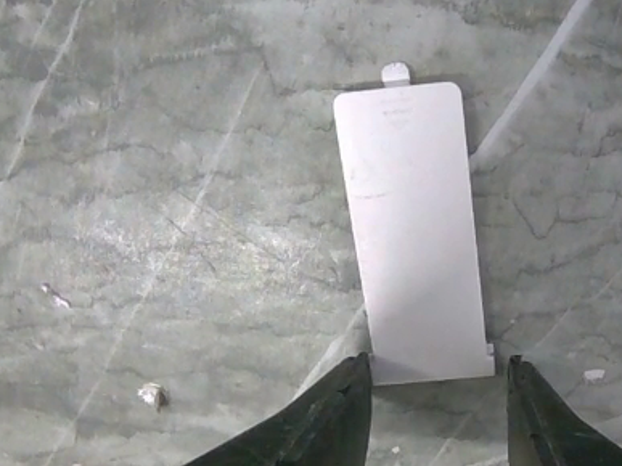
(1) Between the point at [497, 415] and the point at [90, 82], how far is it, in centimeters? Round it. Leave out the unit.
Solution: 11
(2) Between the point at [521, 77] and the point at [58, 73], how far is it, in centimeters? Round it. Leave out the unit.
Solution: 9
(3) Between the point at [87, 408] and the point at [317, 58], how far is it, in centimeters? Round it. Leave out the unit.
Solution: 10
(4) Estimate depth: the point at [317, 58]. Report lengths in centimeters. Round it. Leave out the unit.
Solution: 13
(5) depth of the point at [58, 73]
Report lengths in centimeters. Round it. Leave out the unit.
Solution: 15
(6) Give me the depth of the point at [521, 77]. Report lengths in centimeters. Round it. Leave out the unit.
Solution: 13
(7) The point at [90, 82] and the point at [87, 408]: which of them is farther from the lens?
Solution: point at [87, 408]
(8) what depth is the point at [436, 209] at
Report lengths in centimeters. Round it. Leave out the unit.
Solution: 14
